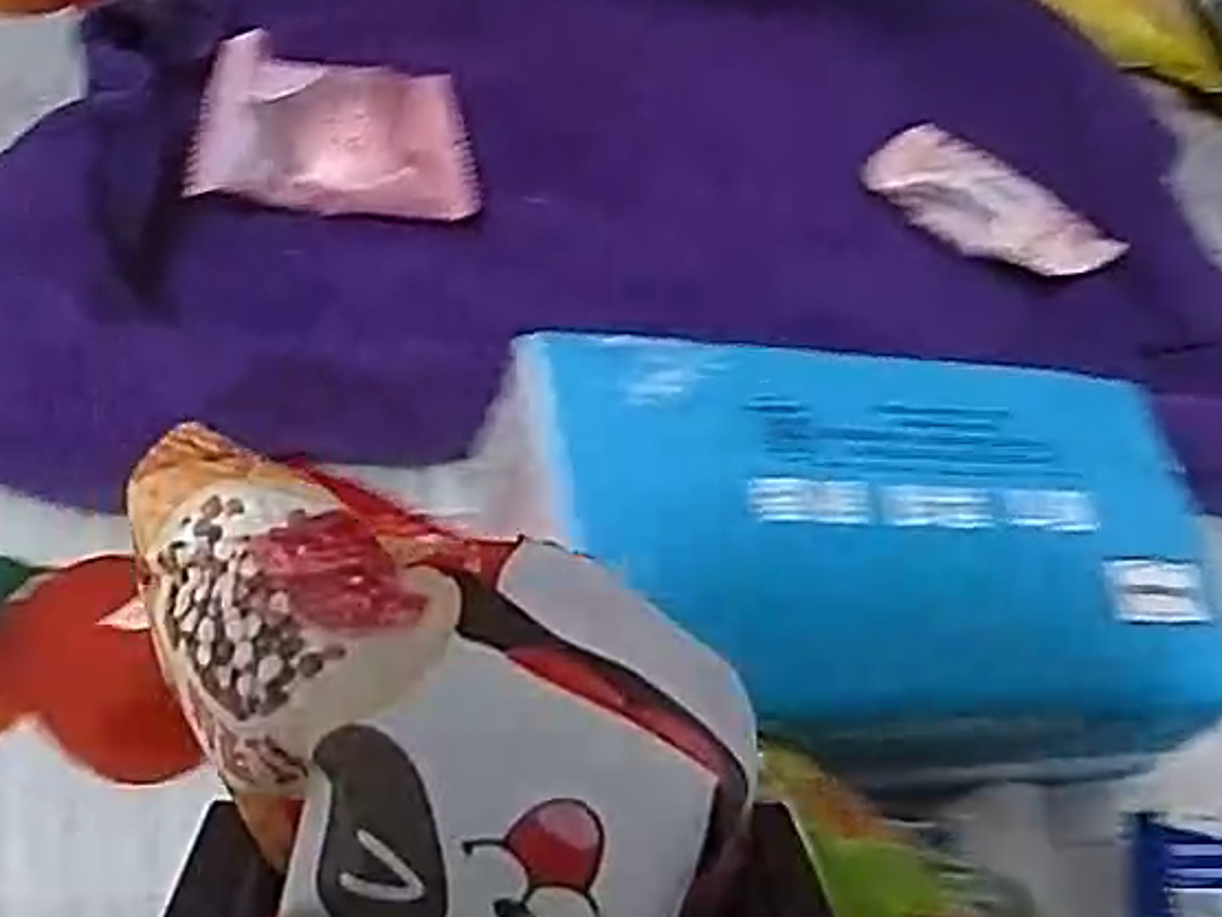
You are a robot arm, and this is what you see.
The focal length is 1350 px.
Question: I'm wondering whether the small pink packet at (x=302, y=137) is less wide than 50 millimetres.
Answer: Yes

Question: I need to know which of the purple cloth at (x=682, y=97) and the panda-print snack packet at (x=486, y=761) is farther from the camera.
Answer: The purple cloth

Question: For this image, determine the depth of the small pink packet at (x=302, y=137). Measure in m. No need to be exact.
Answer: 0.33 metres

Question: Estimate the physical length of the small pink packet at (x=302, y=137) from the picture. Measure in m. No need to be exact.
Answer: 0.07 metres

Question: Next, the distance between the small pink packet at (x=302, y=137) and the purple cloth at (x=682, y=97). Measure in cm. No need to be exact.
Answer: 14 centimetres

